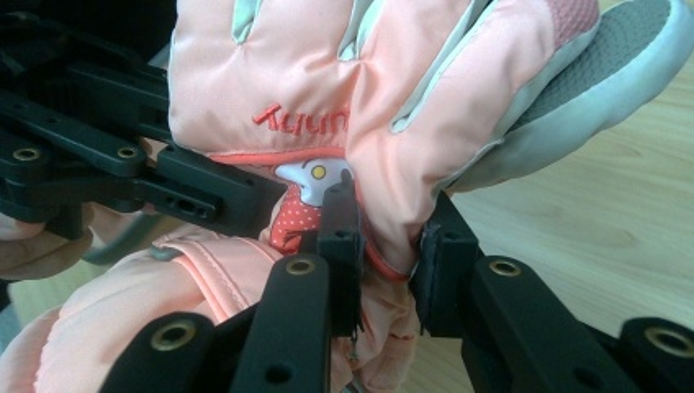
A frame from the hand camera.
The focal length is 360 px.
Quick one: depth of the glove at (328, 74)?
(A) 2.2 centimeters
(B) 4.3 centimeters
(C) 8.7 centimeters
C
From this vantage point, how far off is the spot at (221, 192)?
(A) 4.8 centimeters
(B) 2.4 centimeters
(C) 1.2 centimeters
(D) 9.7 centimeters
D
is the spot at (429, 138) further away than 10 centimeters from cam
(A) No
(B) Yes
A
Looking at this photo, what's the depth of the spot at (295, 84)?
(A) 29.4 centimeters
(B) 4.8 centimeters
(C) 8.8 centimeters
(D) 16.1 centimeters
C
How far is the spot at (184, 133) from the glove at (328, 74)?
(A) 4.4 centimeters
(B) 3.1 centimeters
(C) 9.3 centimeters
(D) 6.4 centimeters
A
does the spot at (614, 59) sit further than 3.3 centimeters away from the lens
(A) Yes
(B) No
A
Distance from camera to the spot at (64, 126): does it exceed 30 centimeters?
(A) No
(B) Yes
A
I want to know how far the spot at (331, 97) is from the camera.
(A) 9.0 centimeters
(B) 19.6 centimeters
A
